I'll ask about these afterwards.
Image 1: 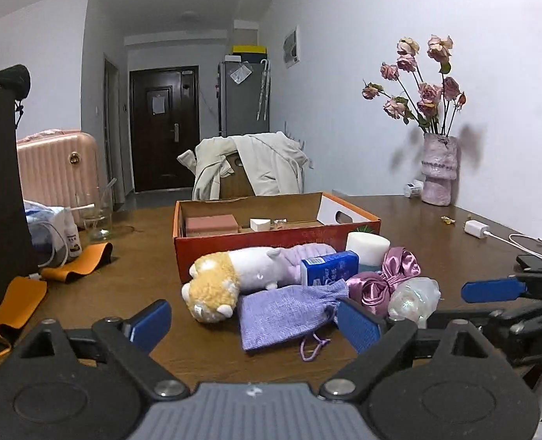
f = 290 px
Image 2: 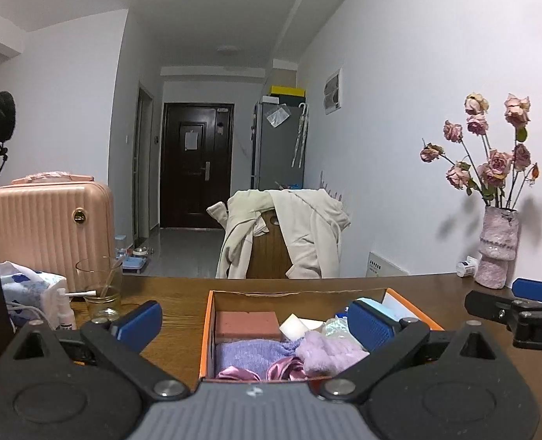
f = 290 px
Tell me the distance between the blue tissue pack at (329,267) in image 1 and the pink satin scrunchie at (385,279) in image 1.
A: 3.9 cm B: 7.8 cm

B

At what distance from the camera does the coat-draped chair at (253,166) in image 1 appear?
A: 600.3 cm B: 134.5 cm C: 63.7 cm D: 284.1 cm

B

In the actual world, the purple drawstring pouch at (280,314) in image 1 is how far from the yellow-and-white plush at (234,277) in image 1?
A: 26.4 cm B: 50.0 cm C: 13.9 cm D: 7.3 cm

D

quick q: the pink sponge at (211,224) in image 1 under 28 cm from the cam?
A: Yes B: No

B

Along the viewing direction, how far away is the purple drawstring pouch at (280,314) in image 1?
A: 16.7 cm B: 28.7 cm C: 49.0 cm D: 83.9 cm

B

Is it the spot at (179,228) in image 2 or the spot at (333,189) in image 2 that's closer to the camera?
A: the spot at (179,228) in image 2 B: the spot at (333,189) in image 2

B

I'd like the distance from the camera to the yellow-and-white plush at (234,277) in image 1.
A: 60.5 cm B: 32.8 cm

B

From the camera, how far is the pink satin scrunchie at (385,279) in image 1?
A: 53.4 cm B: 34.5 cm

B

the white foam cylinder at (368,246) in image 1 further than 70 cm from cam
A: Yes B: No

B

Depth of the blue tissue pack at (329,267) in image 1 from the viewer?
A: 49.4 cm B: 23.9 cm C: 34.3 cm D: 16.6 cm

C

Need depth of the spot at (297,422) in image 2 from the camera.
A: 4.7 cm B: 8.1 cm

A

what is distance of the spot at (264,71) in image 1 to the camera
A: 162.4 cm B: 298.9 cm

B

